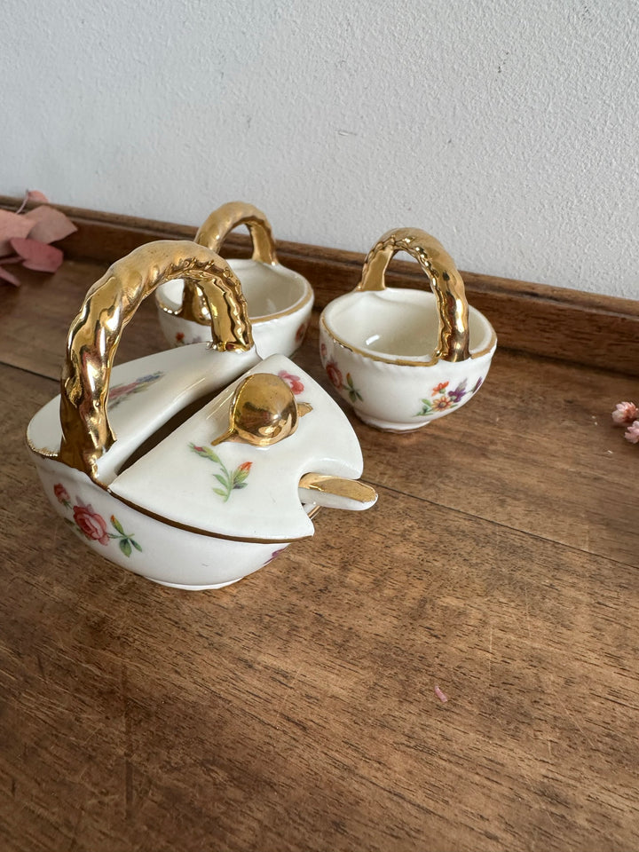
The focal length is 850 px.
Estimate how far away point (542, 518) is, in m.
0.271
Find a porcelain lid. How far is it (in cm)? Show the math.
Pixel: (244, 467)
Edges: (123, 499), (352, 431)
Apparent size = √((352 − 123)² + (499 − 431)²) = 239 px
Real size ≈ 5.7 cm
Depth = focal length × real size ÷ apparent size = 850 × 5.7 ÷ 239 = 20.3 cm
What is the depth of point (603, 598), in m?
0.242
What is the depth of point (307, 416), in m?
0.226
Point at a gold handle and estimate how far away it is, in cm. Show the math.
Pixel: (113, 321)
Edges: (58, 458), (207, 248)
Apparent size = √((207 − 58)² + (458 − 248)²) = 257 px
Real size ≈ 6.1 cm
Depth = focal length × real size ÷ apparent size = 850 × 6.1 ÷ 257 = 20.2 cm
